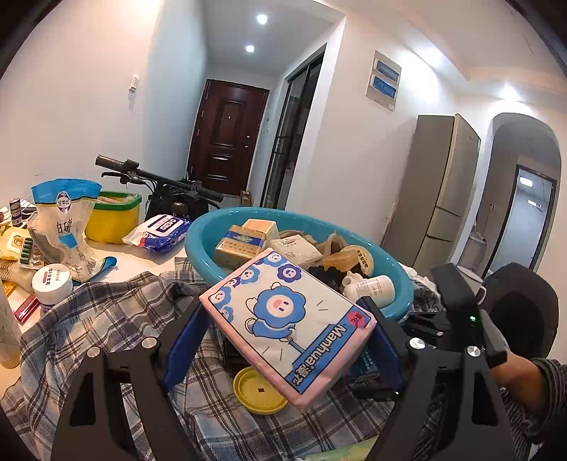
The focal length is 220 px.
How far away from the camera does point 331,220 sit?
1721 mm

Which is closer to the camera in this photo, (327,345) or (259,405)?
(327,345)

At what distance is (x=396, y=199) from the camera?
5.923 ft

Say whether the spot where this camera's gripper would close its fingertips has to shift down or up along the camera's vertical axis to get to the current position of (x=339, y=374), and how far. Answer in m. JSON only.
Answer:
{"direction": "down", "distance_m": 0.022}

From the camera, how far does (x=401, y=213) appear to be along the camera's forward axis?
1.752 meters

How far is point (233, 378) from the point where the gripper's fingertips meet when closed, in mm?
130

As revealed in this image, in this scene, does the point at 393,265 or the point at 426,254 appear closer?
the point at 393,265

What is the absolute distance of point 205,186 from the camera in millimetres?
3841

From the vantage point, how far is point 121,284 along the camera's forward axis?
0.777ft

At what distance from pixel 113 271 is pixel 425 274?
2099 mm

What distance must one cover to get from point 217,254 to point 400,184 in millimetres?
1969

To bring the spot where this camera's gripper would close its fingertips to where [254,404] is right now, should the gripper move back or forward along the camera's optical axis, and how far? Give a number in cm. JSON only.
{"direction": "forward", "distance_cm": 3.3}

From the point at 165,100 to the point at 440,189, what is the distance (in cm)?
243.1

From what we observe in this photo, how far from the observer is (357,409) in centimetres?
17.4

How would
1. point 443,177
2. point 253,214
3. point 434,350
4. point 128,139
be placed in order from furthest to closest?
point 443,177 > point 128,139 > point 253,214 > point 434,350

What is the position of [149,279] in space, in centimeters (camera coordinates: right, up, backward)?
(-20.4, -6.1, -28.2)

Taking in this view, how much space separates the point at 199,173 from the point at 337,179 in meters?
2.981

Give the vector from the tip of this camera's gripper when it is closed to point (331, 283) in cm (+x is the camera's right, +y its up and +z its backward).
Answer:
(5.8, -1.7, -12.2)

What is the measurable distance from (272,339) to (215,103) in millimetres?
4216

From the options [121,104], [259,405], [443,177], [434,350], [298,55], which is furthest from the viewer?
[298,55]

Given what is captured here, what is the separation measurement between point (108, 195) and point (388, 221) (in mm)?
2030

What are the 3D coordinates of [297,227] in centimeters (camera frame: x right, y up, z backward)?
(3.1, 2.6, -47.7)

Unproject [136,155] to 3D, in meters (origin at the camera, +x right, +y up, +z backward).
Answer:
(-1.028, 0.587, -1.198)

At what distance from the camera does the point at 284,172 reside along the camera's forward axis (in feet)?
8.183

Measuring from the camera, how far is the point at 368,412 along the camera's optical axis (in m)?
0.169

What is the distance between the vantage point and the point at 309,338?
8.3 cm

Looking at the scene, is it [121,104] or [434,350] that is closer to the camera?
[434,350]
